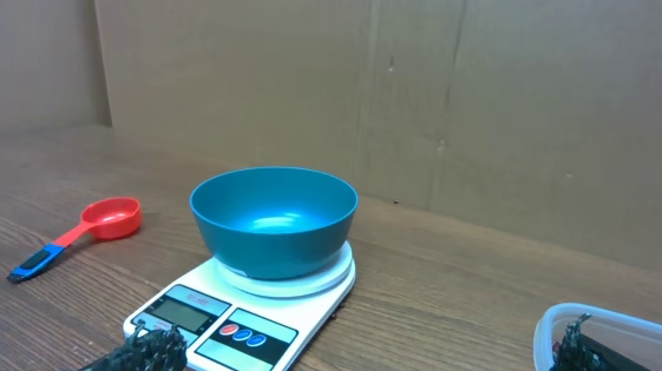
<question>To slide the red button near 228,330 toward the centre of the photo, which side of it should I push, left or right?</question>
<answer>left</answer>
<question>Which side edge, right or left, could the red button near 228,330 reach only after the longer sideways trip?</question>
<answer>right</answer>
